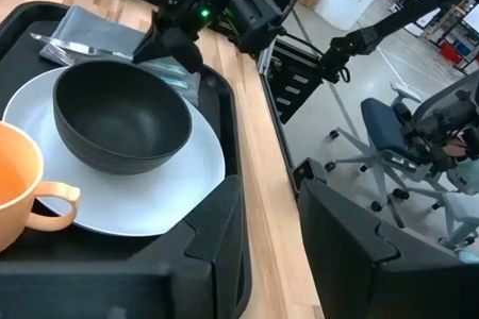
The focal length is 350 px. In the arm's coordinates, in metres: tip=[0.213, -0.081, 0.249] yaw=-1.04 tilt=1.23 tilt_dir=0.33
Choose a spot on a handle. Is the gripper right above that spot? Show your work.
Handle: at (49, 189)
Where the gripper would land: below the image
Offset right in the image ≈ -0.078 m
Offset up in the image ≈ 0.108 m
Image right, in the arm's axes = (cos(yaw), sin(yaw)) = (cos(-1.04), sin(-1.04)) = (0.506, -0.862)
Image up, in the arm's axes = (-sin(yaw), cos(yaw)) = (0.862, 0.506)
Move = offset right · image right + offset up · image up = -0.078 · (0.506, -0.862) + 0.108 · (0.862, 0.506) = (0.054, 0.122) m
Target = tip + move = (0.213, -0.081) + (0.054, 0.122) = (0.267, 0.041) m
Distance to move = √(0.054² + 0.122²) = 0.133 m
Lined up (within 0.02 m)? 0.133 ≥ 0.02, so no
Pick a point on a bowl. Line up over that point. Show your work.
Bowl: at (122, 115)
Where the gripper would land: below the image
Offset right in the image ≈ -0.044 m
Offset up in the image ≈ 0.271 m
Image right, in the arm's axes = (cos(yaw), sin(yaw)) = (cos(-1.04), sin(-1.04)) = (0.506, -0.862)
Image up, in the arm's axes = (-sin(yaw), cos(yaw)) = (0.862, 0.506)
Move = offset right · image right + offset up · image up = -0.044 · (0.506, -0.862) + 0.271 · (0.862, 0.506) = (0.211, 0.175) m
Target = tip + move = (0.213, -0.081) + (0.211, 0.175) = (0.424, 0.094) m
Distance to move = √(0.211² + 0.175²) = 0.274 m
Lined up already (within 0.02 m)? 0.274 ≥ 0.02, so no
